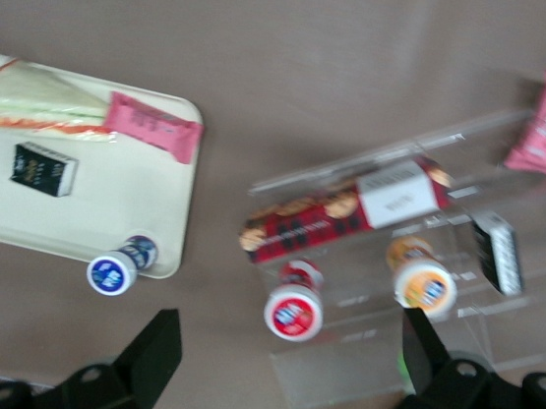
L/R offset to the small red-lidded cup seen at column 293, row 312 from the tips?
0.7 inches left, roughly.
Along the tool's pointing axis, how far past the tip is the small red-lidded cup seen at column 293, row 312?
Roughly 8.3 inches ahead of the tips.
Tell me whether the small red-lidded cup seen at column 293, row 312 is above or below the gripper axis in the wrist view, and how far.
Estimate: 4.1 inches down.
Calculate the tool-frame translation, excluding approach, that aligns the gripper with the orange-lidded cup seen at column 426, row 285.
Move 4.4 inches right and 2.9 inches down.
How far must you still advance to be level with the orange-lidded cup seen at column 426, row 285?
It's 8.0 inches.
